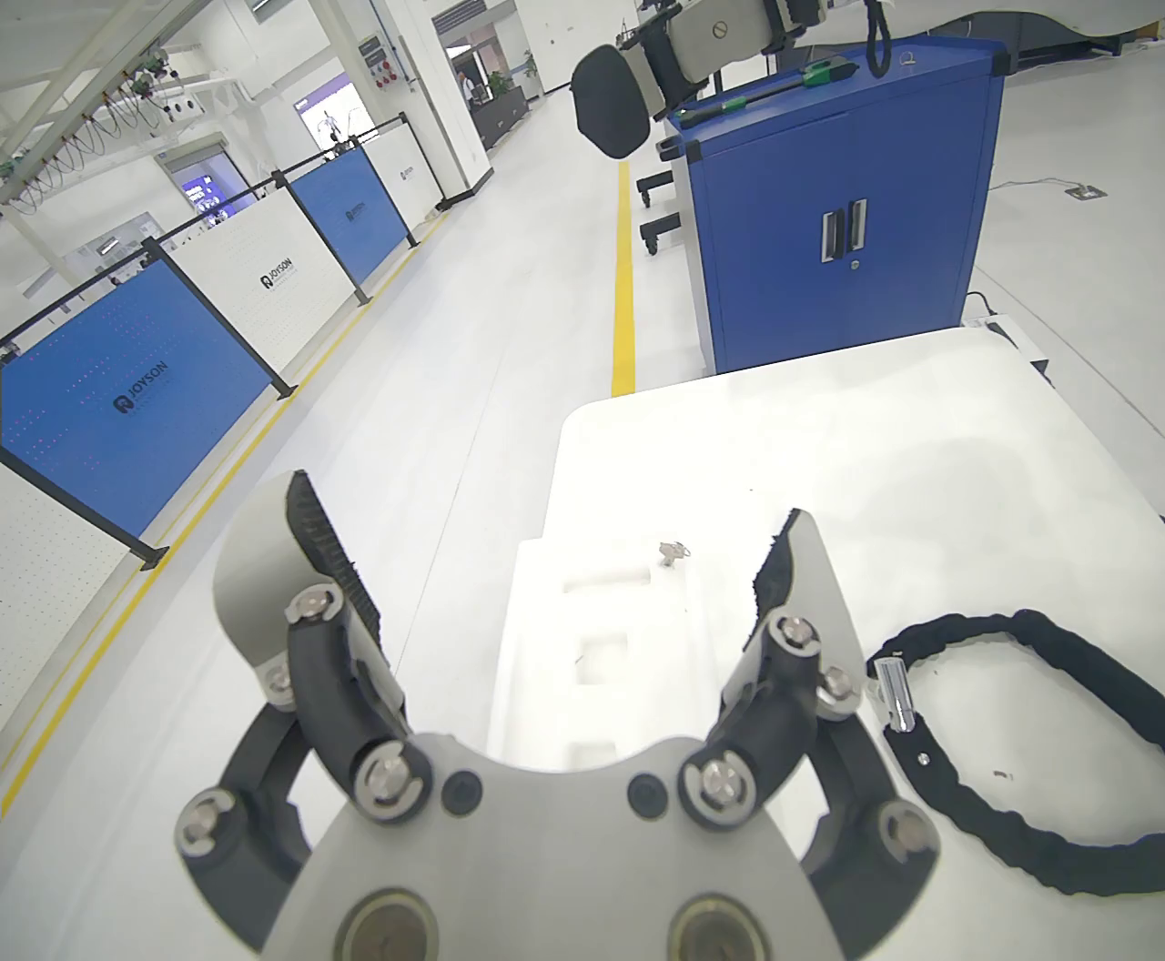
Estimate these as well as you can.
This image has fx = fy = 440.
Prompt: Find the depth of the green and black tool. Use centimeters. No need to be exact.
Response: 85 cm

